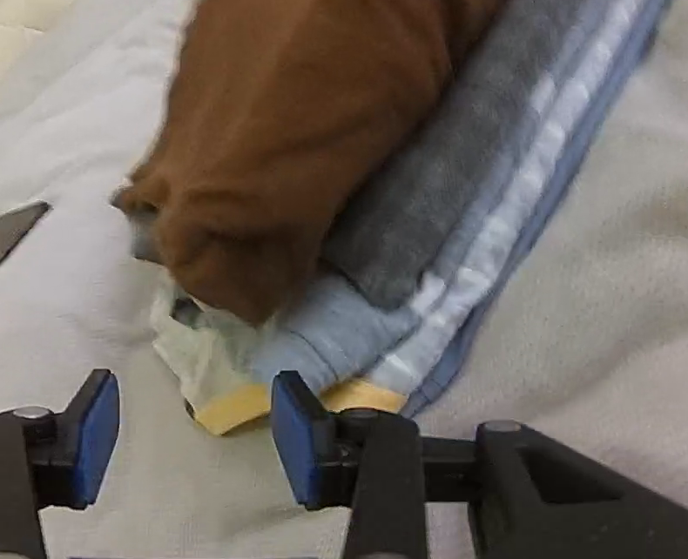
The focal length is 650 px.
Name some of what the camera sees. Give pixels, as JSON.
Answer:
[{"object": "brown garment", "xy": [369, 19]}, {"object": "crumpled plastic bag", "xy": [198, 338]}, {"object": "grey garment", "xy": [495, 132]}]

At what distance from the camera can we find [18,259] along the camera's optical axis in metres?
0.40

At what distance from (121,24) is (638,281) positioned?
610mm

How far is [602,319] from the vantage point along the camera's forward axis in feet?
0.52

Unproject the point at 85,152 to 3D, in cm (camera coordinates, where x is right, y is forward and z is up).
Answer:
(-18.3, 43.5, 9.1)

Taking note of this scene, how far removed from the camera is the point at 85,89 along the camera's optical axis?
503 mm

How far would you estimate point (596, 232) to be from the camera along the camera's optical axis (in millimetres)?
168

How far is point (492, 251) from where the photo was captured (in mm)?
173

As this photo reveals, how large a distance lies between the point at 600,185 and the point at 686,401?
0.07m

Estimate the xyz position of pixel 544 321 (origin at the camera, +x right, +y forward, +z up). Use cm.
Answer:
(5.4, 16.8, -1.2)

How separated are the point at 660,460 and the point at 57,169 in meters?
0.45

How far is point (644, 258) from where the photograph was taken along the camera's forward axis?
158 mm

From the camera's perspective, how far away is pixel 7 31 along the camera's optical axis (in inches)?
34.88

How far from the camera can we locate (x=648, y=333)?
0.496 feet
